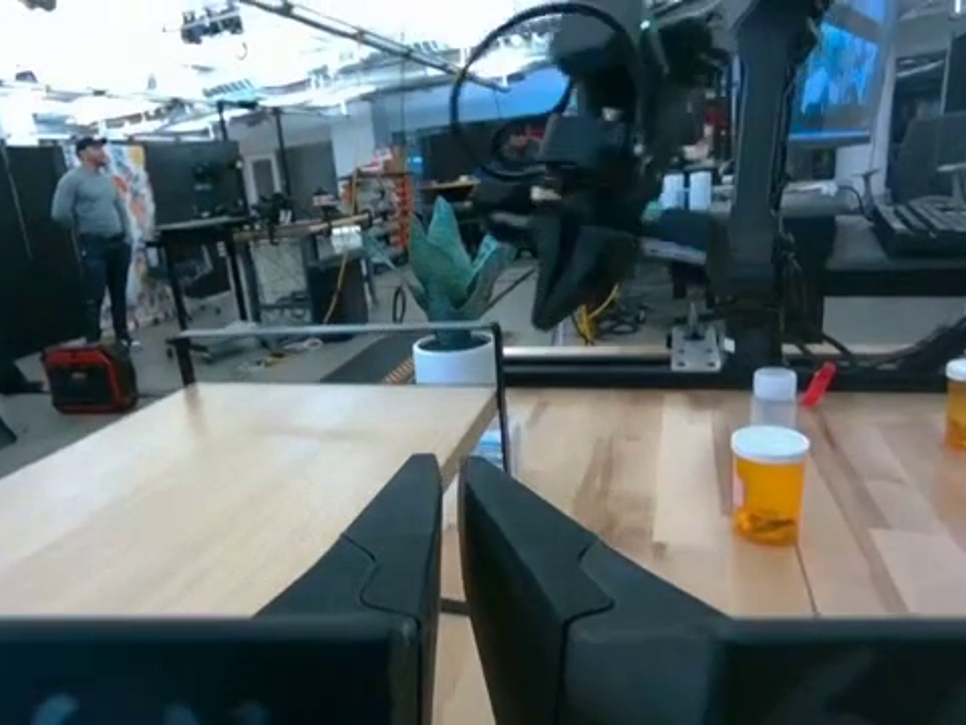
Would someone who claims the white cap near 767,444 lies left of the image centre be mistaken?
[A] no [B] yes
[B]
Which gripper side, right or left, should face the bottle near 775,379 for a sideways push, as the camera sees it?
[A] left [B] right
[B]
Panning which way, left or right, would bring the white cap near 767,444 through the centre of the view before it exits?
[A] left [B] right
[B]
